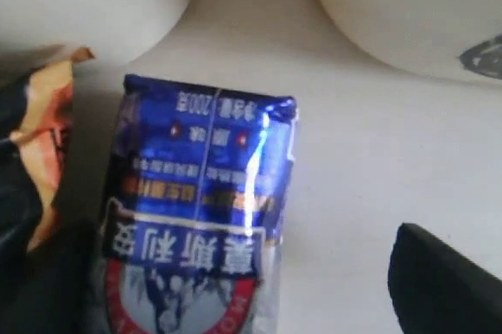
[request] how much do we translate the arm in the plane perpendicular to the gripper's axis to target the white-blue carton near x=196, y=174
(in cm) A rough figure will do. Digits only. Count left and up as positive.
[reply] [+1, +3]
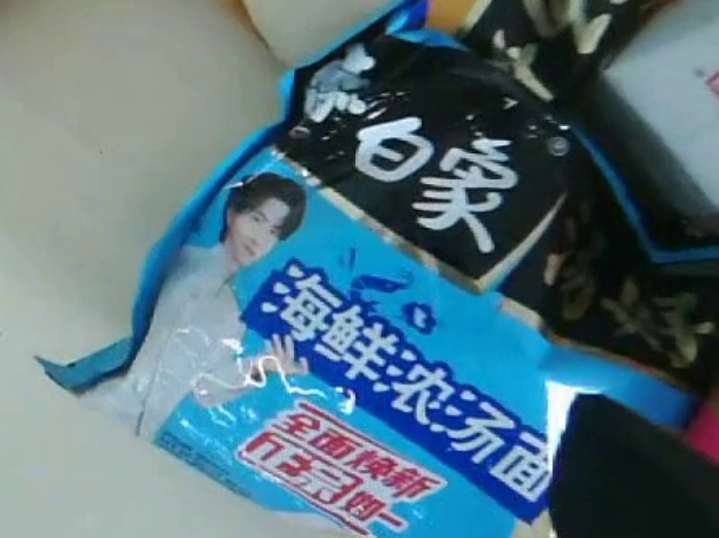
[request] how much do we translate the arm in the plane perpendicular to the gripper's axis to target the white-blue carton near x=692, y=76
(in cm) A rough figure will do. Digits only. Positive means left and up.
[reply] [-11, +4]
